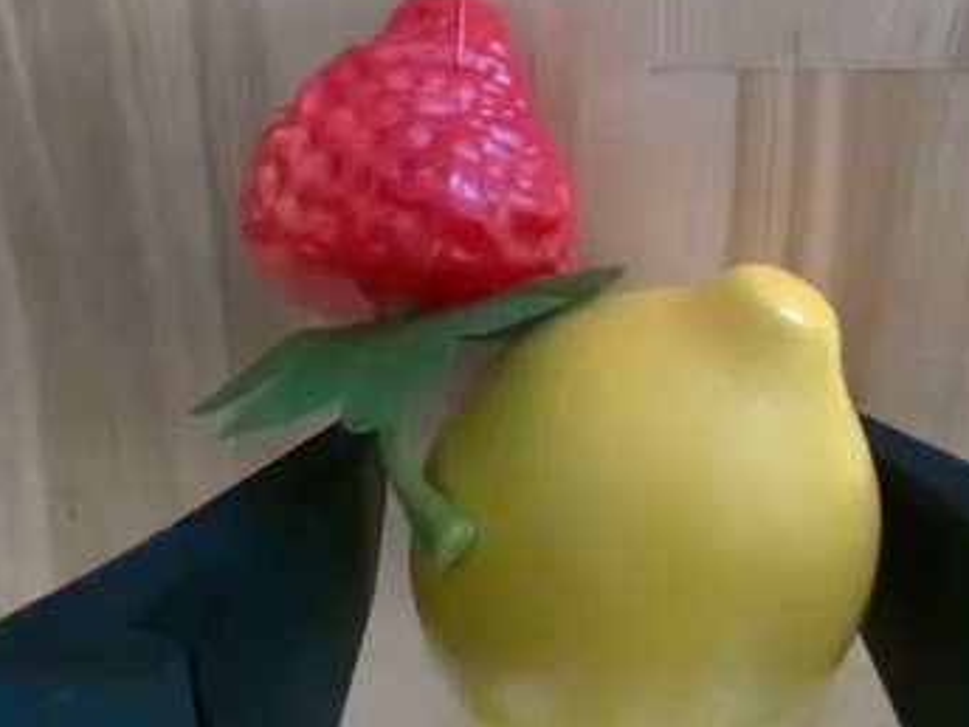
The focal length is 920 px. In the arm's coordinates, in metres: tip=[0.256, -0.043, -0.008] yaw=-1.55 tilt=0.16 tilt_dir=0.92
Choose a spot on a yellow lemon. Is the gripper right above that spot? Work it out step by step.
Yellow lemon: at (643, 522)
Going straight down, the gripper lands at: (613, 446)
Offset right in the picture ≈ 0.004 m
Offset up in the picture ≈ 0.008 m (measured parallel to the ground, though from here the point appears below the landing spot)
Picture right, in the arm's axes = (cos(yaw), sin(yaw)) = (cos(-1.55), sin(-1.55)) = (0.021, -1.000)
Picture up, in the arm's axes = (-sin(yaw), cos(yaw)) = (1.000, 0.021)
Move = offset right × picture right + offset up × picture up = 0.004 × (0.021, -1.000) + 0.008 × (1.000, 0.021) = (0.008, -0.004) m
Target = tip + move = (0.256, -0.043) + (0.008, -0.004) = (0.264, -0.047) m
Distance to move = √(0.008² + (-0.004)²) = 0.009 m
Lined up (within 0.02 m)? 0.009 < 0.02, so yes
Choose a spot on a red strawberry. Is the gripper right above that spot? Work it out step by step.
Red strawberry: at (407, 159)
Going straight down, the gripper lands at: (613, 446)
Offset right in the picture ≈ -0.017 m
Offset up in the picture ≈ 0.036 m
Picture right, in the arm's axes = (cos(yaw), sin(yaw)) = (cos(-1.55), sin(-1.55)) = (0.021, -1.000)
Picture up, in the arm's axes = (-sin(yaw), cos(yaw)) = (1.000, 0.021)
Move = offset right × picture right + offset up × picture up = -0.017 × (0.021, -1.000) + 0.036 × (1.000, 0.021) = (0.036, 0.018) m
Target = tip + move = (0.256, -0.043) + (0.036, 0.018) = (0.292, -0.025) m
Distance to move = √(0.036² + 0.018²) = 0.040 m
Lined up (within 0.02 m)? 0.040 ≥ 0.02, so no
